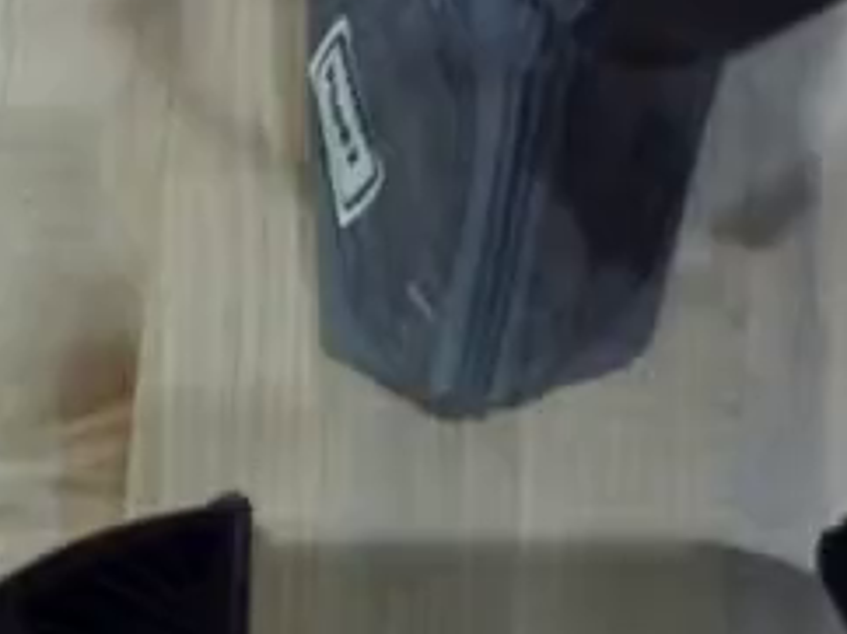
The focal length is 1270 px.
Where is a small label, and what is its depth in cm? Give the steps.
Pixel: (344, 124)
Endpoints: (326, 33), (363, 207)
Size in the image = √((363 − 326)² + (207 − 33)²) = 178 px
Real size ≈ 3.9 cm
Distance from the camera = focal length × real size ÷ size in the image = 1270 × 3.9 ÷ 178 = 27.8 cm
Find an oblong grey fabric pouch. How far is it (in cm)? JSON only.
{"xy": [509, 145], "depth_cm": 21.8}
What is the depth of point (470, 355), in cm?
24.8
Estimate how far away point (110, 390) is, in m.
0.306
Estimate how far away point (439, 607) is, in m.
0.293
